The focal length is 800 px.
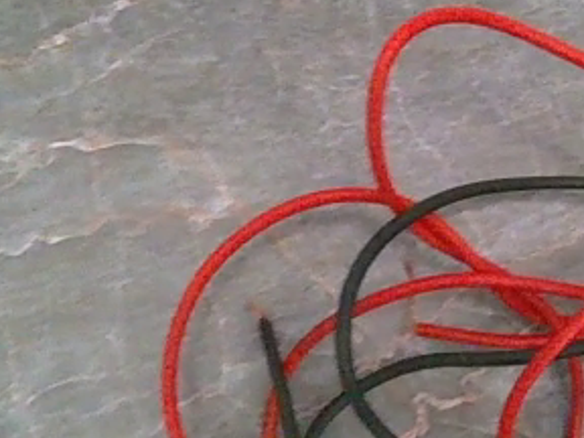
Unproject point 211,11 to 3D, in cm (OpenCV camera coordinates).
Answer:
(-1.8, -4.9, 19.6)

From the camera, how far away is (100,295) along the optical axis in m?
0.187

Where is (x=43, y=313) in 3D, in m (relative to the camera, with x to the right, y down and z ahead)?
(-0.054, 0.021, 0.187)

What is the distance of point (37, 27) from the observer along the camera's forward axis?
195 mm

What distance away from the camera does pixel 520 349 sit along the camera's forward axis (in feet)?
0.589

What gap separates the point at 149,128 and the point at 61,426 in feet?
0.228

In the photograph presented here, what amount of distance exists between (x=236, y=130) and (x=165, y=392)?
2.42 inches

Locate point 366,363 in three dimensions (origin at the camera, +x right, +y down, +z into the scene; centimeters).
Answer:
(1.7, 3.4, 18.5)

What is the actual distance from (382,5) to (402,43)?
0.040ft

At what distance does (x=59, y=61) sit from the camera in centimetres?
19.4

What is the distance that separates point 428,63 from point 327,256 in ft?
0.175

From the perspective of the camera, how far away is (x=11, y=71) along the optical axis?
194 mm

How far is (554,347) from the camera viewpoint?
0.531 ft

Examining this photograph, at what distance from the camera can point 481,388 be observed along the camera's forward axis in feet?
0.600

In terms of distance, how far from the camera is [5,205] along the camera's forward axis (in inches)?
7.50

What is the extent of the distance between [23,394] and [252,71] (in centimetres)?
8.9

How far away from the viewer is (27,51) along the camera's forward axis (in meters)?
0.195

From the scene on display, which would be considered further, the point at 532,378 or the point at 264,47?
the point at 264,47

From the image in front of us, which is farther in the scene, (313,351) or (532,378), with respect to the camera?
(313,351)

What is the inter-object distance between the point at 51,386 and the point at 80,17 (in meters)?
0.084
